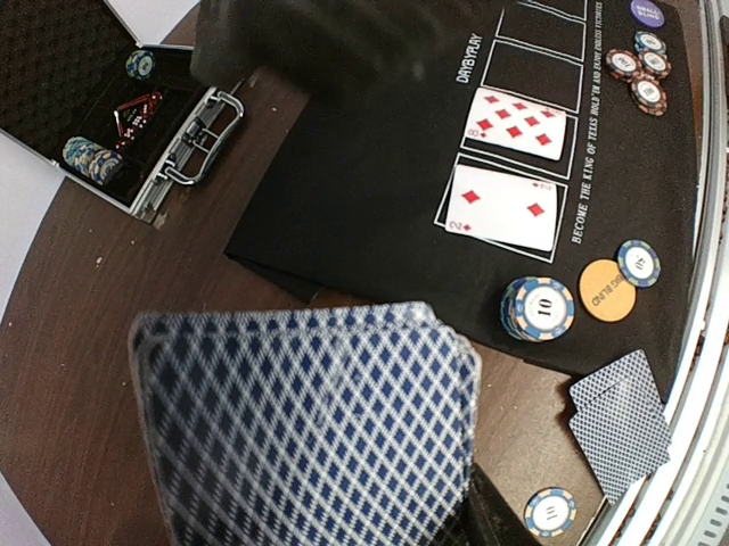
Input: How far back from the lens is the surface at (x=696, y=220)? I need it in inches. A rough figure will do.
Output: 10 in or so.
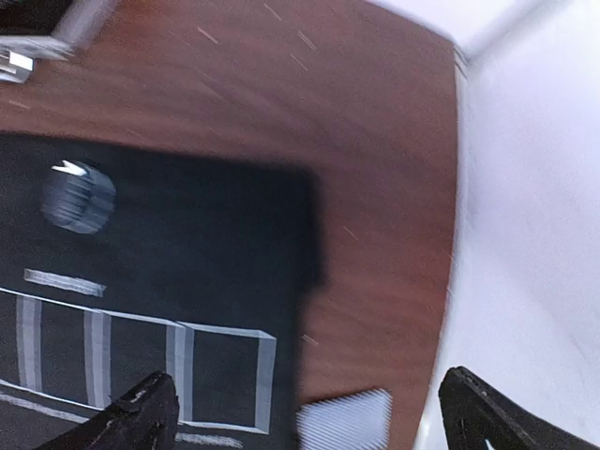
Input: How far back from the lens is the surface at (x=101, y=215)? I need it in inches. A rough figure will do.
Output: 9 in or so.
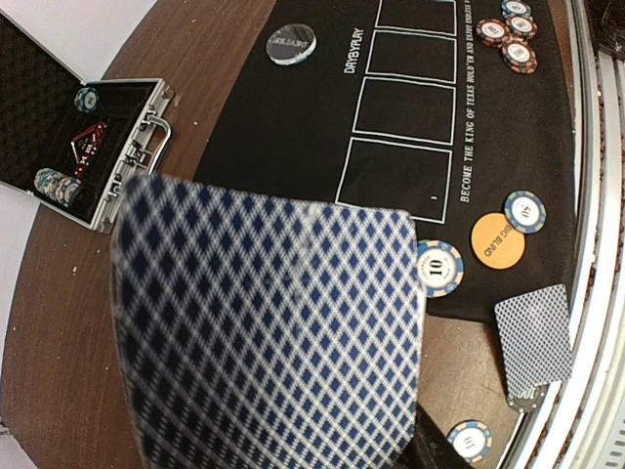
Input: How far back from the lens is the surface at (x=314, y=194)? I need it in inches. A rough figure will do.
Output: 12 in or so.
